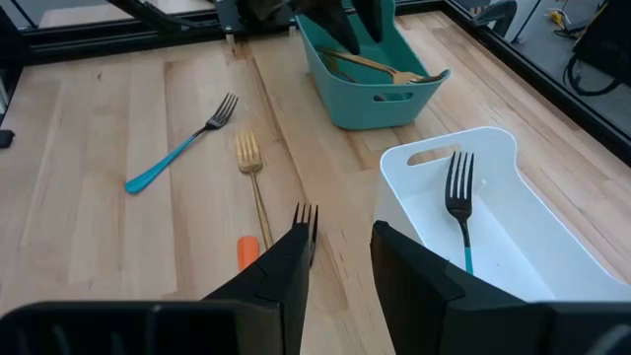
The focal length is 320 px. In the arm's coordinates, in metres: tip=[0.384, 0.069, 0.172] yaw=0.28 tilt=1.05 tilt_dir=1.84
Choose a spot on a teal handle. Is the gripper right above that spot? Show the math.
Teal handle: pixel (468, 259)
Going straight down, the gripper lands at: (324, 352)
Gap right in the image ≈ 0.129 m
Gap up in the image ≈ 0.069 m
Image right, in the arm's axes = (cos(yaw), sin(yaw)) = (cos(0.28), sin(0.28)) = (0.961, 0.276)
Image up, in the arm's axes = (-sin(yaw), cos(yaw)) = (-0.276, 0.961)
Move = gap right × image right + gap up × image up = 0.129 × (0.961, 0.276) + 0.069 × (-0.276, 0.961) = (0.105, 0.102) m
New position = tip + move = (0.384, 0.069) + (0.105, 0.102) = (0.489, 0.171) m
Distance to move = √(0.105² + 0.102²) = 0.146 m
Lined up (within 0.02 m)? 0.146 ≥ 0.02, so no
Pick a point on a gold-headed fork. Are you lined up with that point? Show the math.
Gold-headed fork: pixel (251, 171)
Going straight down, the gripper lands at: (324, 352)
Gap right in the image ≈ -0.079 m
Gap up in the image ≈ 0.183 m
Image right, in the arm's axes = (cos(yaw), sin(yaw)) = (cos(0.28), sin(0.28)) = (0.961, 0.276)
Image up, in the arm's axes = (-sin(yaw), cos(yaw)) = (-0.276, 0.961)
Move = gap right × image right + gap up × image up = -0.079 × (0.961, 0.276) + 0.183 × (-0.276, 0.961) = (-0.126, 0.154) m
New position = tip + move = (0.384, 0.069) + (-0.126, 0.154) = (0.258, 0.223) m
Distance to move = √((-0.126)² + 0.154²) = 0.199 m
Lined up (within 0.02 m)? 0.199 ≥ 0.02, so no
